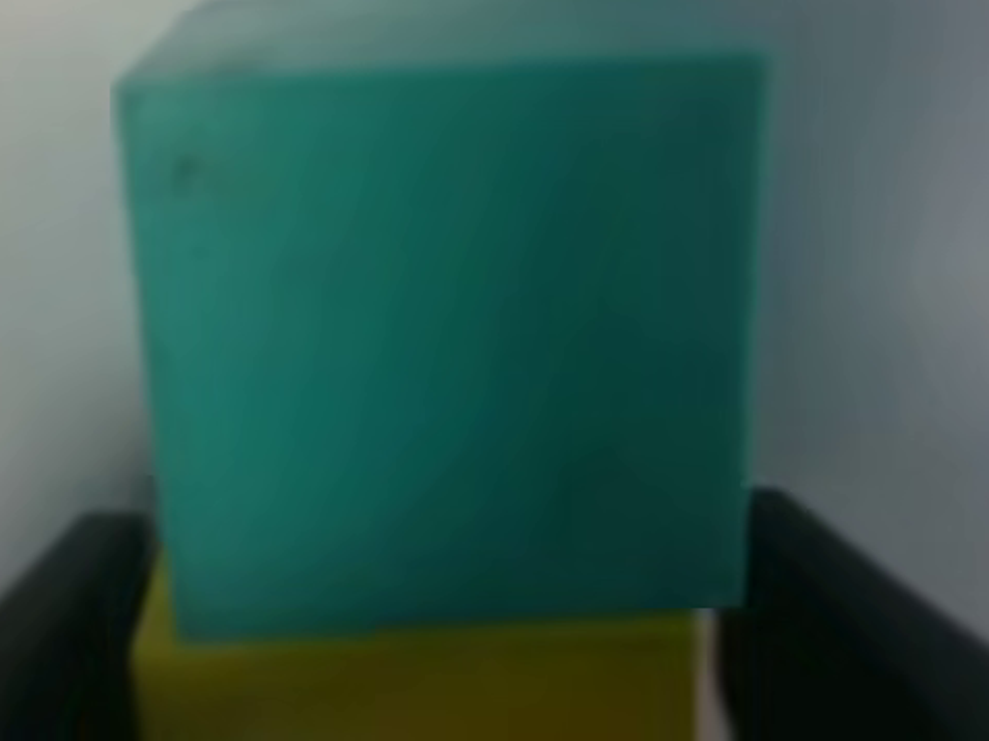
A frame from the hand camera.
<question>Before approaching the loose teal-green cube seen at <438, 345>, how far must I move horizontally and vertically to be lined up? A rough figure will do.</question>
<answer>Right by 1 millimetre; up by 33 millimetres</answer>
<question>Would you say the loose yellow cube seen at <415, 692> is less than 10 millimetres from the gripper's fingertips? True or false?</question>
<answer>False</answer>
